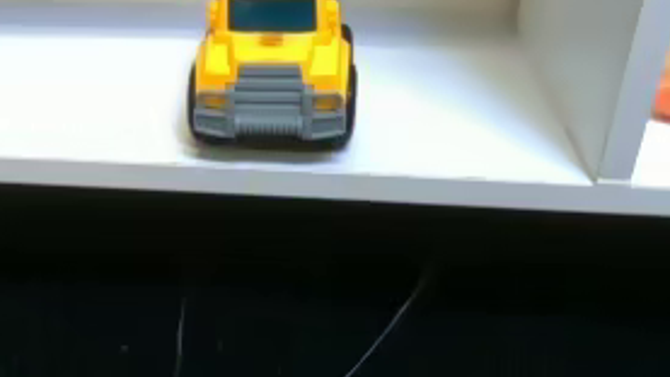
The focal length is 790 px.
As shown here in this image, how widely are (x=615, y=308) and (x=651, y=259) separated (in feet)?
0.169

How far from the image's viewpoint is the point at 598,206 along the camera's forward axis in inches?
11.91

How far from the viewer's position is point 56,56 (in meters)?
0.390

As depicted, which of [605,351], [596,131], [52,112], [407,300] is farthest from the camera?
[407,300]

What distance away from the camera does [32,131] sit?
1.029ft

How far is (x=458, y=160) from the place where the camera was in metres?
0.307

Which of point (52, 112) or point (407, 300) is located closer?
point (52, 112)

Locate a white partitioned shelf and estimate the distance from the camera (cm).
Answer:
(37, 102), 34.1 cm

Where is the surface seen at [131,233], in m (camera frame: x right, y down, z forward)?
(-0.111, 0.024, 0.416)

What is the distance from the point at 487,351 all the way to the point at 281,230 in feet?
0.431

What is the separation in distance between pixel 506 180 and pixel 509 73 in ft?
0.348

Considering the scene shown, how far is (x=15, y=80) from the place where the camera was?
0.360 m

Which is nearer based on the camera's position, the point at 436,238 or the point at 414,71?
the point at 414,71

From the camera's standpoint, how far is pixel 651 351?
0.355m

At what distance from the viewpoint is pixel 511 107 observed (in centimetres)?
35.3

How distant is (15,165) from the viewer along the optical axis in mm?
297

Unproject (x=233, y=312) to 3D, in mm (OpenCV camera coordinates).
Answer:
(-48, 58, 362)

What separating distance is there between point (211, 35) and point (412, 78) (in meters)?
0.120
